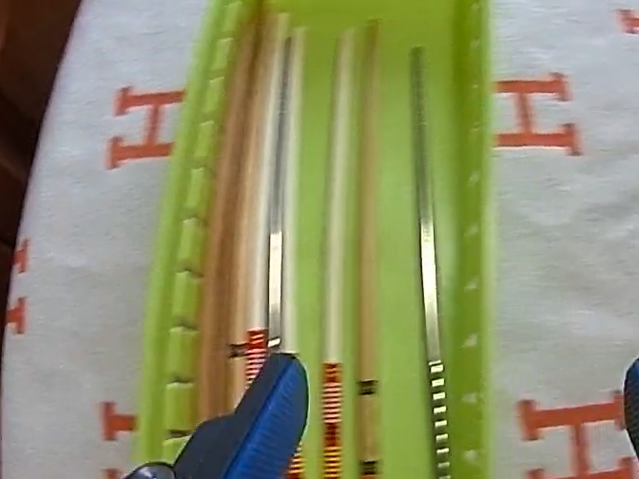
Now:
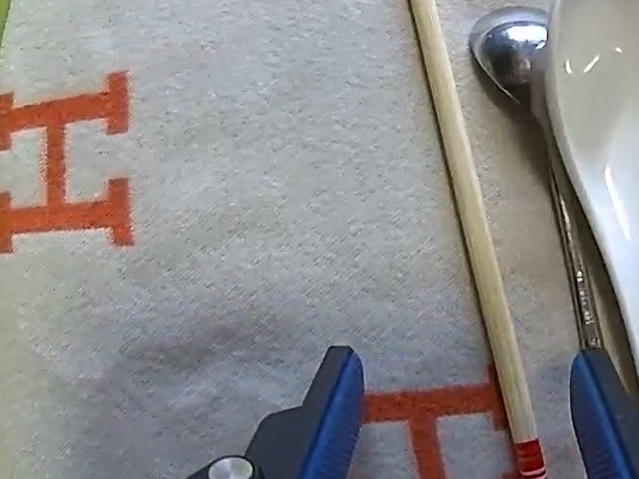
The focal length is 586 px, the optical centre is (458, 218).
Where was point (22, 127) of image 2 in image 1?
[499, 91]
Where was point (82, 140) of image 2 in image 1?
[540, 102]
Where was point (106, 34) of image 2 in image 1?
[542, 52]
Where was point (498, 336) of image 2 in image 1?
out of view
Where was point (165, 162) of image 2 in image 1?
[594, 117]
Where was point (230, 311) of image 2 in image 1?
[638, 188]
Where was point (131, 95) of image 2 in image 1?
[568, 84]
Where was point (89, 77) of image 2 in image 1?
[539, 71]
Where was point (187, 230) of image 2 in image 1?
[611, 150]
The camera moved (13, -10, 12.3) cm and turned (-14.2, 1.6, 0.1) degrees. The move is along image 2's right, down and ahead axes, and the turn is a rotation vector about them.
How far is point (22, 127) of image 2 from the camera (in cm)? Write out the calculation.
In image 1: (499, 91)
Lens distortion: too large to triangulate
Depth ≈ 12.6 cm
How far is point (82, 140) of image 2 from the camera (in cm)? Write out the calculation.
In image 1: (540, 102)
Lens distortion: too large to triangulate
Depth ≈ 12.8 cm
